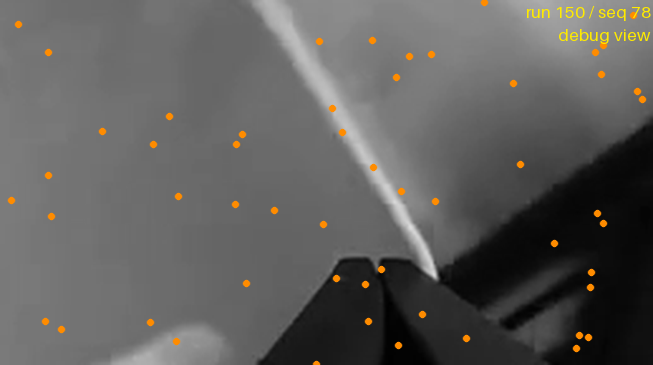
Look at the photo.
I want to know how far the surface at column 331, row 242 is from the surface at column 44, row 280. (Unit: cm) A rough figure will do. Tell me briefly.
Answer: 7 cm
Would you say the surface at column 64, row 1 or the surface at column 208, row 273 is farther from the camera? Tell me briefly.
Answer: The surface at column 208, row 273, it's more distant.
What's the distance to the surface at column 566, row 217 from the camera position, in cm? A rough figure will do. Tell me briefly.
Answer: 21 cm or so.
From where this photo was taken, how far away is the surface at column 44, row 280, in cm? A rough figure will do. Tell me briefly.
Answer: 20 cm.
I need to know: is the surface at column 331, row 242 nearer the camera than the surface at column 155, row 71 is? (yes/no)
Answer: No.
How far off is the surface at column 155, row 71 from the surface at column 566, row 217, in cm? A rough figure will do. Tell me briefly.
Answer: I get 11 cm.
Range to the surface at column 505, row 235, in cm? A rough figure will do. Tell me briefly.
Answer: The depth is 22 cm.
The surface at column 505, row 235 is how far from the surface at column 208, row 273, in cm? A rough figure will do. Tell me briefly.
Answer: 8 cm or so.
